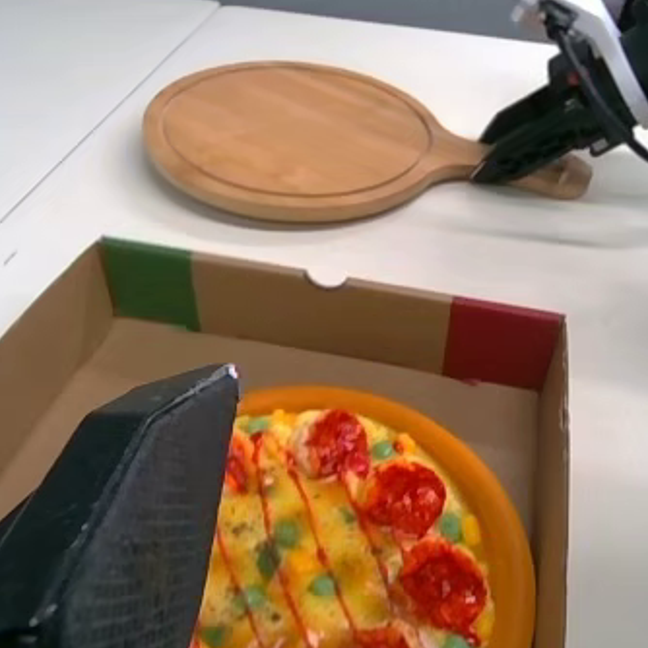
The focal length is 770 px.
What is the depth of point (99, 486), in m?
0.07
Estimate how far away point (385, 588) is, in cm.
25.2
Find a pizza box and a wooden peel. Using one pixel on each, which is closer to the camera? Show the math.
Pizza box: pixel (134, 315), depth ≈ 36.9 cm
Wooden peel: pixel (286, 142), depth ≈ 48.6 cm
Compare the depths: 36.9 < 48.6
Answer: pizza box
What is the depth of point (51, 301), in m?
0.32
